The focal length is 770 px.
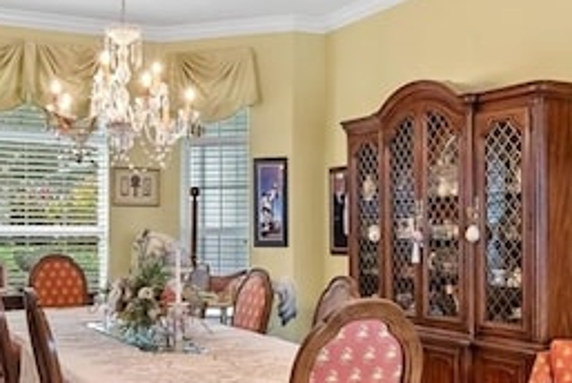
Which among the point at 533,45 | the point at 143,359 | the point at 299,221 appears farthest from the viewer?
the point at 299,221

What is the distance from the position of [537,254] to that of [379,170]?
1.37 meters

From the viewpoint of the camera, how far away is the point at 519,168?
438 cm

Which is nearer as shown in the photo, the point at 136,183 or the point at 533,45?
the point at 533,45

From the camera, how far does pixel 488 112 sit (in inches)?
178

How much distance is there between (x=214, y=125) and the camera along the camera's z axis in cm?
684

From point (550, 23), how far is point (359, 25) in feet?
6.27

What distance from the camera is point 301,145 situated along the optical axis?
6.51 meters

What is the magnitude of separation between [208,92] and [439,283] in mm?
2736

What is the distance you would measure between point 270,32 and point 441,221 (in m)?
2.57

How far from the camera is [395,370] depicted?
2.39m

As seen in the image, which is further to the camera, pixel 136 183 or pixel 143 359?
pixel 136 183

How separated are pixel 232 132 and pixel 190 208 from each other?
0.77 metres

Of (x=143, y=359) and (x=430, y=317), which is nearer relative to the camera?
(x=143, y=359)

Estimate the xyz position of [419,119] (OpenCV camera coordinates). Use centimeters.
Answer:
(82, -45, 496)

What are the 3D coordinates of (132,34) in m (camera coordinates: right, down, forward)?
(-0.79, -0.80, 3.92)

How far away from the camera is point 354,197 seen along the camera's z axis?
18.3 ft

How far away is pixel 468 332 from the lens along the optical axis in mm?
4571

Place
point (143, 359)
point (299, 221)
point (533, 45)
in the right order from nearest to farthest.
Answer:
point (143, 359) → point (533, 45) → point (299, 221)

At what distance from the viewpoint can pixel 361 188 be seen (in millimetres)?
5557

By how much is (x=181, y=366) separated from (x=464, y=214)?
217 cm

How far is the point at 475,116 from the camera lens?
461cm

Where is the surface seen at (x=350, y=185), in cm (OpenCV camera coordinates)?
(45, -3, 561)
